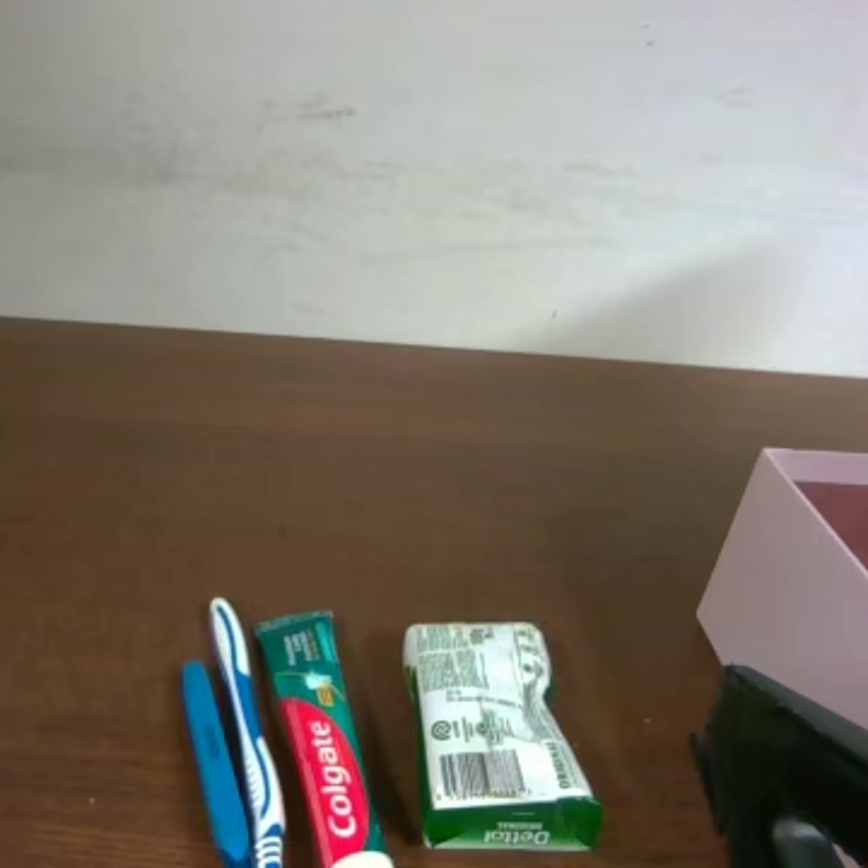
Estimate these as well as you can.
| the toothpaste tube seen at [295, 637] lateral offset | 0.016 m to the left |
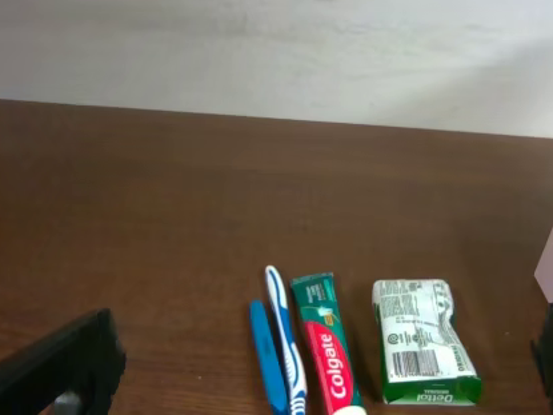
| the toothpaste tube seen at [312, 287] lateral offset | 0.016 m to the left |
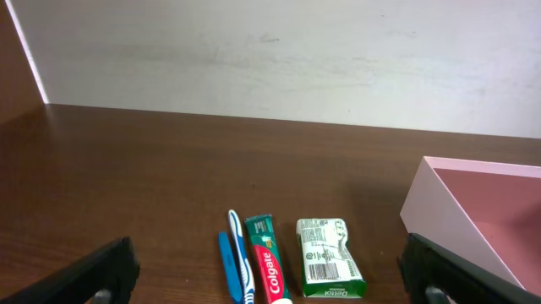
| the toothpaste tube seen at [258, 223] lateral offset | 0.016 m to the left |
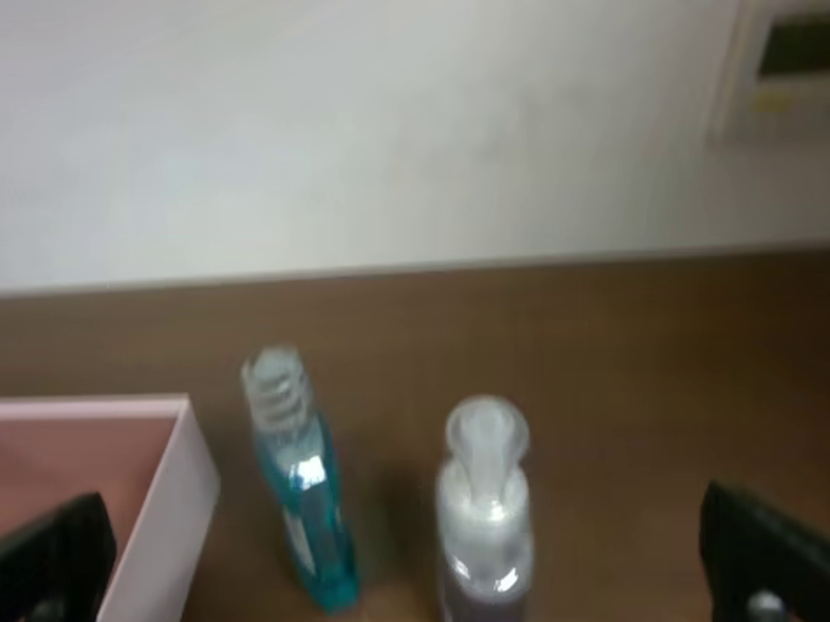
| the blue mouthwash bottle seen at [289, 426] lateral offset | 0.046 m to the left |
